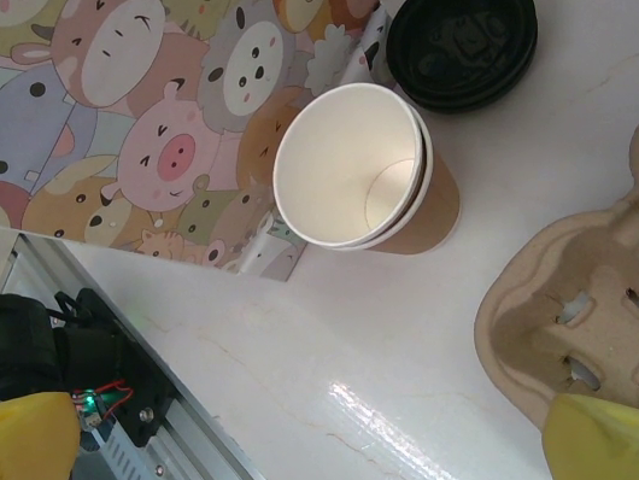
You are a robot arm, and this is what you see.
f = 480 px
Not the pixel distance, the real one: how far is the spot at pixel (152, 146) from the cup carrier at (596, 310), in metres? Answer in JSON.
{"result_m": 0.244}
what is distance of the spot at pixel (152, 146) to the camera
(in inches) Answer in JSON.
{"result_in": 9.0}
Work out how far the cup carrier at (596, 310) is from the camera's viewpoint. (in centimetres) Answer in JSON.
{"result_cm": 25.3}
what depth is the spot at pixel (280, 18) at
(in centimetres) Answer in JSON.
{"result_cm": 25.2}
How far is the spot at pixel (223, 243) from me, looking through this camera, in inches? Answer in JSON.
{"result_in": 12.2}
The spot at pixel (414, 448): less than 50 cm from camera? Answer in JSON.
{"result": true}
